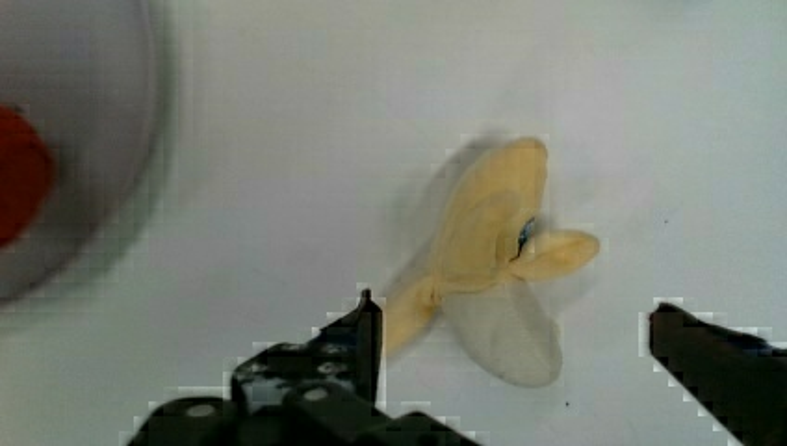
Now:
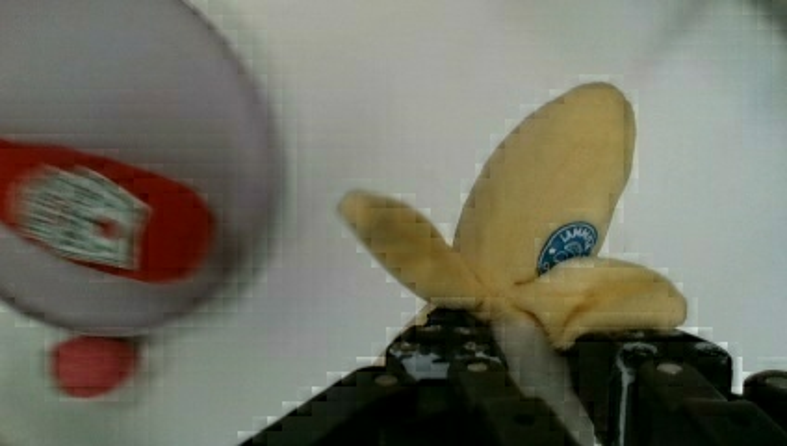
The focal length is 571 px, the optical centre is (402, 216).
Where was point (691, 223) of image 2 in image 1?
out of view
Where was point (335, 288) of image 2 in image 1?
hidden
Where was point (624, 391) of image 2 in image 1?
on the gripper
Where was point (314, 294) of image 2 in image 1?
hidden
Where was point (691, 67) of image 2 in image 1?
out of view
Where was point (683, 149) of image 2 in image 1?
out of view
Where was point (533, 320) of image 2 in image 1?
moved
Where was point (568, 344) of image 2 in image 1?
moved
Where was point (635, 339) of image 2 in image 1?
on the gripper
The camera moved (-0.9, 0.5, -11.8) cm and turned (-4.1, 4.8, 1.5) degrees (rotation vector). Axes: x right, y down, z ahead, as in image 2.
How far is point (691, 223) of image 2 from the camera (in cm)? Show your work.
In image 1: out of view, so can't triangulate
Estimated depth ≈ 38.4 cm
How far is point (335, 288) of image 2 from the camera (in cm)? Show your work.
In image 1: hidden, so can't triangulate
Estimated depth ≈ 38.0 cm
